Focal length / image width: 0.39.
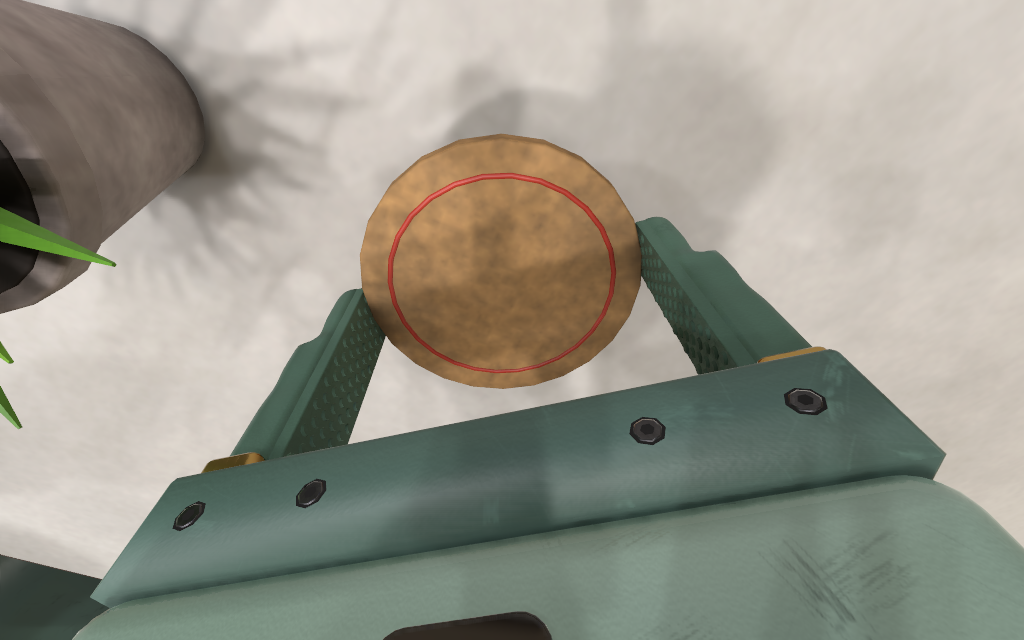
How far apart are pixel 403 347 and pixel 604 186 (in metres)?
0.091

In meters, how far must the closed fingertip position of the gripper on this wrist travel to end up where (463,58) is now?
0.093

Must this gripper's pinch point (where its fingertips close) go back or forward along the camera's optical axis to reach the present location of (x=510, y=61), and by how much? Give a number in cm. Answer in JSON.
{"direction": "forward", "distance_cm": 1.9}

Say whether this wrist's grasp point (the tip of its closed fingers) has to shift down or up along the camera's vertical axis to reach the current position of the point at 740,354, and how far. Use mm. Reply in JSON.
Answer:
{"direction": "down", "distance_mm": 21}

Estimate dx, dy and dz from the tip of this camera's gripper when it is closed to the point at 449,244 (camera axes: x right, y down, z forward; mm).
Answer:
(-17, -10, -16)

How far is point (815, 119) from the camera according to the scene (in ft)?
0.615

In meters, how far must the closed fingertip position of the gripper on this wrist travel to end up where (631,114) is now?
0.098

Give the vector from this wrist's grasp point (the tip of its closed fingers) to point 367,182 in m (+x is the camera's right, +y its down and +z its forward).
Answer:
(-0.063, -0.049, 0.044)

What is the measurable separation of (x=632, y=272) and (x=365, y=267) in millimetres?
89

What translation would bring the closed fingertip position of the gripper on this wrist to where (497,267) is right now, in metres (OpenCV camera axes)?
(-0.002, -0.003, -0.011)

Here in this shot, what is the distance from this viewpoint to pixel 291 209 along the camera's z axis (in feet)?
0.660

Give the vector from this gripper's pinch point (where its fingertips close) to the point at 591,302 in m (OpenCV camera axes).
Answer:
(0.031, 0.008, -0.002)

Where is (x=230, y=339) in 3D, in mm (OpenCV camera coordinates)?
(-160, 11, 241)

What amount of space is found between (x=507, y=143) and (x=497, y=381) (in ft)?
0.296

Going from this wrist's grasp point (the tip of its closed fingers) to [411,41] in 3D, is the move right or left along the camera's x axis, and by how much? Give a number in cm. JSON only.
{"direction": "left", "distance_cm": 3.6}

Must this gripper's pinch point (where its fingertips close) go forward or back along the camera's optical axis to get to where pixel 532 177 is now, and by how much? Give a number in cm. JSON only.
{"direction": "back", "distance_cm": 2.7}

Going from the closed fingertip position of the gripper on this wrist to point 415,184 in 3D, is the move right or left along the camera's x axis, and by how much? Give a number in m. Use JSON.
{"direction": "left", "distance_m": 0.025}

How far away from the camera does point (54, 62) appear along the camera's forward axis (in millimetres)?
113

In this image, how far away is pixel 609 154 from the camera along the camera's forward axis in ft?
0.632

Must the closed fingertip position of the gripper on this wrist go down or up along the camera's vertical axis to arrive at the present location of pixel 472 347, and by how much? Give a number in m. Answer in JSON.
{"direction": "down", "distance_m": 0.025}
